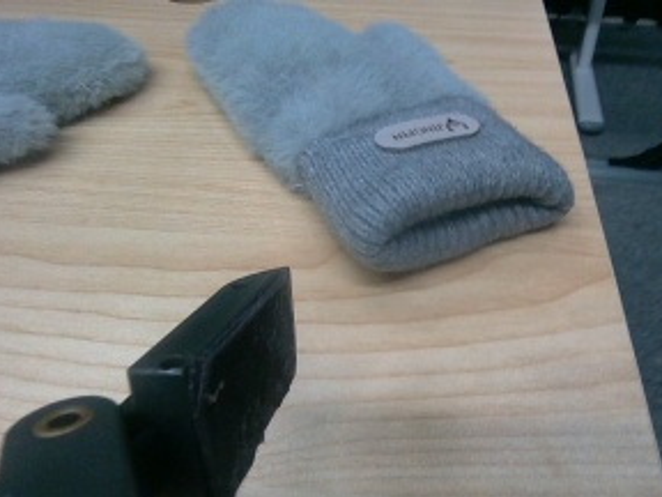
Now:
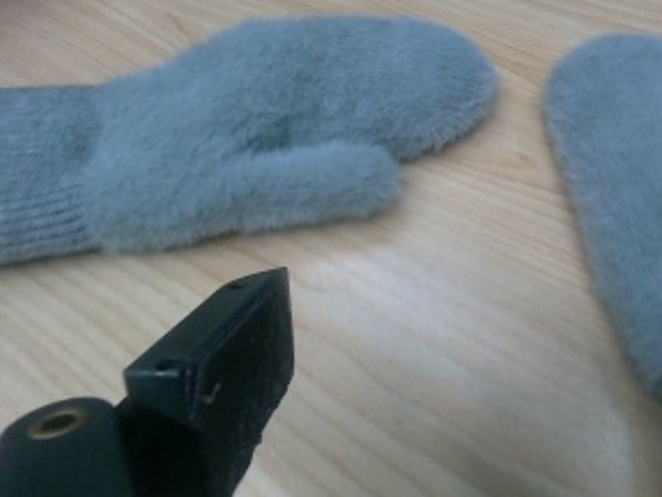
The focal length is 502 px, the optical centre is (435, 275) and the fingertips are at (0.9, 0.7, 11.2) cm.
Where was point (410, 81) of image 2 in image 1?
[46, 51]
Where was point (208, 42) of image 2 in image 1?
out of view
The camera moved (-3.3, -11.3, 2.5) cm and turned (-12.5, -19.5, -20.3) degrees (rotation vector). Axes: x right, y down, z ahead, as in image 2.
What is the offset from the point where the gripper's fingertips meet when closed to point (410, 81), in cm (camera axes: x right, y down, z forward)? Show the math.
In image 1: (46, 51)
Lens distortion: small
With the camera's turn undone = (46, 51) rotated by (12.5, 19.5, 20.3) degrees = (343, -141)
Parallax in y = -141 - 81 = -222 px
Pixels from centre = -141 - 275 = -416 px
Depth = (focal length * move down - pixels from centre * move ahead) / parallax = (502 * (-11.3) - (-416) * 2.5) / (-222) = (-5672.6 - (-1040)) / (-222) = -4632.6 / (-222) = 20.9 cm
Right of the camera = (x - centre x) * depth / focal length = (410 - 435) * 20.9 / 502 = -1.0 cm
Down from the camera = (y - centre y) * depth / focal length = (81 - 275) * 20.9 / 502 = -8.1 cm
Offset = (right, down, depth) - fingertips = (-1.0, -8.1, 20.9) - (0.9, 0.7, 11.2) = (-1.9, -8.8, 9.7) cm
Is that point where the fingertips would close? no
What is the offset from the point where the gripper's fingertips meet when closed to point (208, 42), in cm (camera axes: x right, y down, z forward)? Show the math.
In image 1: out of view, so can't triangulate
Depth ~ 21.3 cm
Right of the camera ~ -9.8 cm
Down from the camera ~ -10.0 cm
Offset = (right, down, depth) - fingertips = (-9.8, -10.0, 21.3) - (0.9, 0.7, 11.2) = (-10.7, -10.7, 10.1) cm
Is that point where the fingertips would close? no
